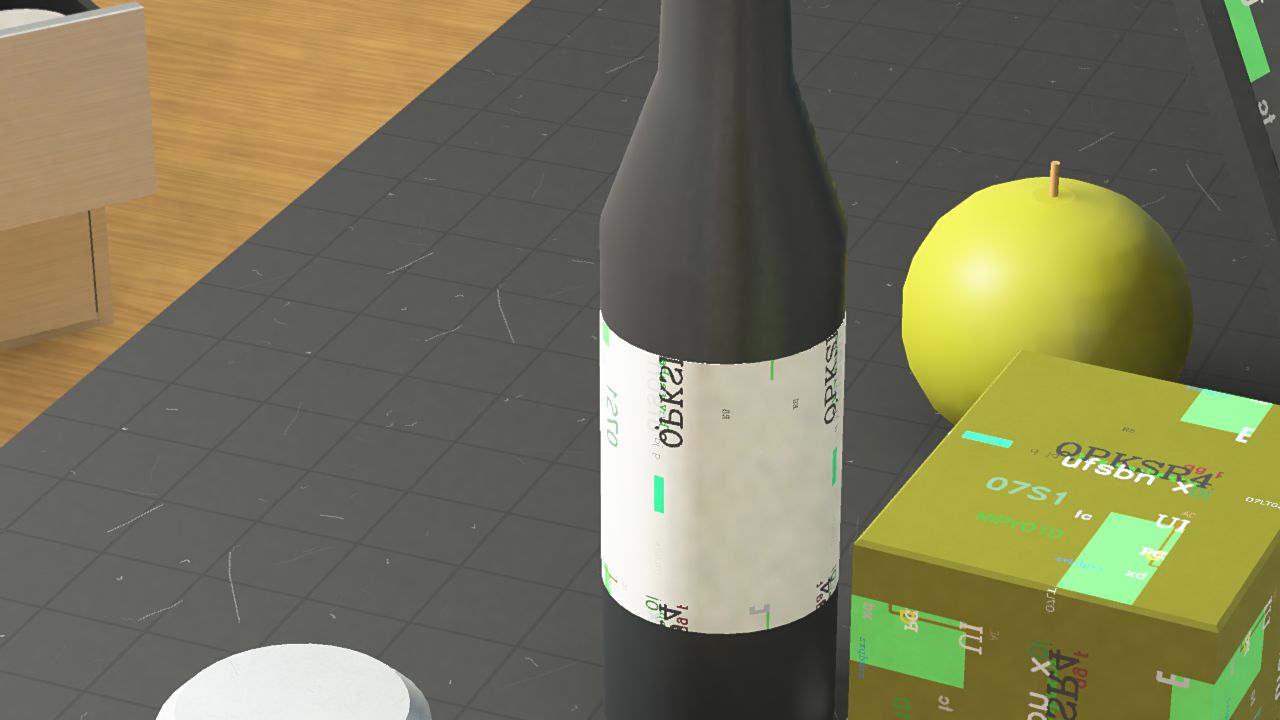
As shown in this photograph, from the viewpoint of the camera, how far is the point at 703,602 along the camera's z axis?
0.883m

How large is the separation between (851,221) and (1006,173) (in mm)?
66

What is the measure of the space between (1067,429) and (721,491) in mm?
266

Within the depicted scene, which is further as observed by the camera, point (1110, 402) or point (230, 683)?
point (230, 683)

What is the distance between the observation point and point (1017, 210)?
1018 mm

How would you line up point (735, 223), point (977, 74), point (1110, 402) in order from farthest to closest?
point (977, 74) > point (735, 223) > point (1110, 402)

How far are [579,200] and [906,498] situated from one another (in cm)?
62.3

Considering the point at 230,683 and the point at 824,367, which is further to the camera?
the point at 824,367

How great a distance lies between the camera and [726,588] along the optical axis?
88.1 centimetres

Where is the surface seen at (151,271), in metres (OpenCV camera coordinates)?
(-0.373, -0.068, 2.748)

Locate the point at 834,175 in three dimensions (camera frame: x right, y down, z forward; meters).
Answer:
(0.066, -0.063, 1.220)

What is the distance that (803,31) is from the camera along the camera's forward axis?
133.2 cm

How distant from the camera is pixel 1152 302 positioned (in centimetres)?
100.9

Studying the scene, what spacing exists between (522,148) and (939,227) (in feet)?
0.802

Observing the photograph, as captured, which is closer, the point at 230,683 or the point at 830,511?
the point at 230,683

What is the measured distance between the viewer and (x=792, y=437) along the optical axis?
2.844ft

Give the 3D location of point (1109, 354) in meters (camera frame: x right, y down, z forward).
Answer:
(0.131, -0.002, 1.003)

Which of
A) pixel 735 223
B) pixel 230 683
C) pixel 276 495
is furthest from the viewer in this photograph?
pixel 276 495

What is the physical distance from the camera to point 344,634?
0.962 meters

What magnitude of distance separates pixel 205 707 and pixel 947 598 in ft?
0.581

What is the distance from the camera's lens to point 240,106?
3.024m

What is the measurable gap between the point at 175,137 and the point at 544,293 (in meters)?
1.868

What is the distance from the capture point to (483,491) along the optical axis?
1030 mm
